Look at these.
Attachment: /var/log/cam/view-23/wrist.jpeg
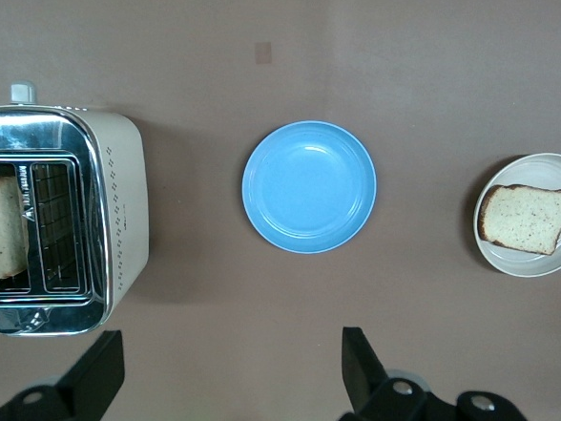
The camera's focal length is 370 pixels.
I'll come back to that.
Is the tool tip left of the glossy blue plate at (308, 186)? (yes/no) yes
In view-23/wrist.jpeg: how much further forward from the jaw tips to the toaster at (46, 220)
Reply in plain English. Along where the gripper points, the separation between its tips and the toaster at (46, 220) is 9.0 in.
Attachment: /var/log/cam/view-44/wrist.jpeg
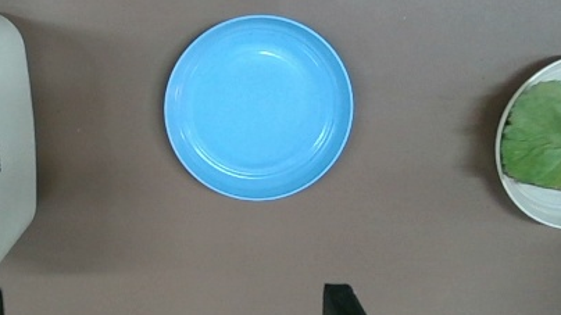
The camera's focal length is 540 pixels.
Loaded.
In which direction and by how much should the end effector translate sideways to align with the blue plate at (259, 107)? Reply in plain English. Seen from the wrist camera, the blue plate at (259, 107) is offset from the fingertips by 2.8 in right.
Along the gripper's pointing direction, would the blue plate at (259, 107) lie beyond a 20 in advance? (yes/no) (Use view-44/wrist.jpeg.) no
